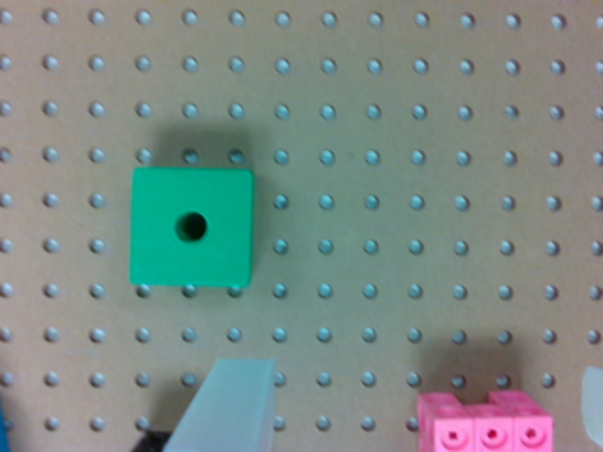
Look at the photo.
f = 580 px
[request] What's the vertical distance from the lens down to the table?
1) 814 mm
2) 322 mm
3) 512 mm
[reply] 2)
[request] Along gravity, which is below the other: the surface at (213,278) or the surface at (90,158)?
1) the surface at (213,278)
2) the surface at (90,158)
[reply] 2)
